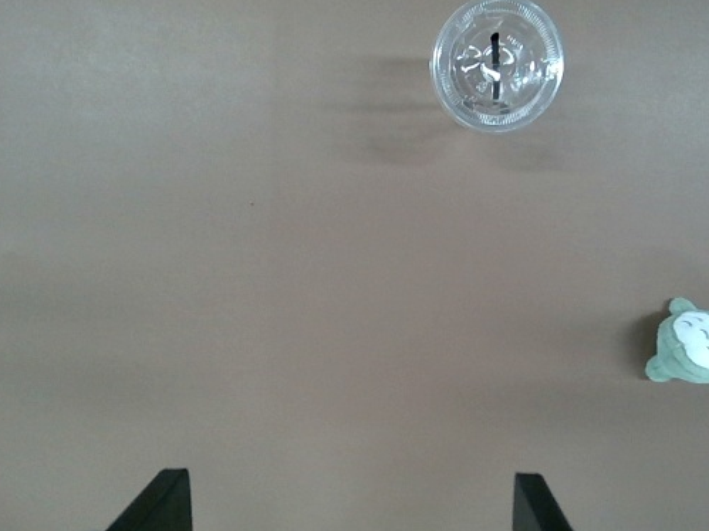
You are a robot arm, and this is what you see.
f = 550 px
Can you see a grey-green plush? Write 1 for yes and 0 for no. 1
